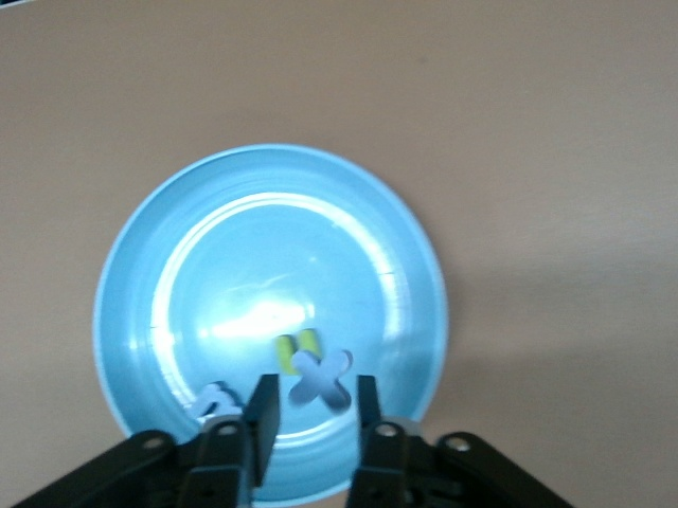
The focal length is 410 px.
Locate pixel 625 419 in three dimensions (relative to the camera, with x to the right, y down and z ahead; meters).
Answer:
(0.157, 0.090, 0.226)

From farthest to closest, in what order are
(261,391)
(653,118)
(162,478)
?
1. (653,118)
2. (261,391)
3. (162,478)

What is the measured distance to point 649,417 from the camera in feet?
0.739

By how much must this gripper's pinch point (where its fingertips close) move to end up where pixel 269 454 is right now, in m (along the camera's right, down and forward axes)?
(-0.015, 0.005, -0.024)

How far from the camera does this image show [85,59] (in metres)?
0.290

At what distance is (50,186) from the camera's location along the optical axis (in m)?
0.279

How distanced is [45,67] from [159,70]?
0.087 metres

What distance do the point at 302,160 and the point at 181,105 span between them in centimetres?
10.4

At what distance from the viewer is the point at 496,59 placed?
259 mm

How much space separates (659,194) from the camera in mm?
239

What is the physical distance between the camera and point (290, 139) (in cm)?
26.6

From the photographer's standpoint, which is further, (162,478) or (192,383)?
(192,383)

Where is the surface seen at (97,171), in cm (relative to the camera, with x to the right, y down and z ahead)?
(-16.6, -5.9, 27.7)

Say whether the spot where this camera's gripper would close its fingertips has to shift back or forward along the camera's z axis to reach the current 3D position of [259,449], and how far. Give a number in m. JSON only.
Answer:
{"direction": "back", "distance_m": 0.040}

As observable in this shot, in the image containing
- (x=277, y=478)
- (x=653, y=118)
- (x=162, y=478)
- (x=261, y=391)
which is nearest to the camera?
(x=162, y=478)

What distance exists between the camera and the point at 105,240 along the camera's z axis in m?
0.270

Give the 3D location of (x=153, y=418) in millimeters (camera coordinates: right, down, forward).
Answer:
(-109, 92, 235)

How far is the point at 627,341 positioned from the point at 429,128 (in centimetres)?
17.0

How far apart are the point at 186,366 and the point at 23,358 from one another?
0.115 metres

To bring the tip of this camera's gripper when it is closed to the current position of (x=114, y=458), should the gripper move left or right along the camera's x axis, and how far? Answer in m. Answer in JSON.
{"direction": "left", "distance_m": 0.047}

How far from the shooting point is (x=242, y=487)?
0.088 m

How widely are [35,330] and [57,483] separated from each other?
0.219 m

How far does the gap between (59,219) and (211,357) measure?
0.143 metres

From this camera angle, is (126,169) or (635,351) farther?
(126,169)

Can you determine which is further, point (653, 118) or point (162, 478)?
point (653, 118)

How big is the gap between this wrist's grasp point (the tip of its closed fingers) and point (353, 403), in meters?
0.076

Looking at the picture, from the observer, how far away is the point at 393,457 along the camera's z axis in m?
0.103
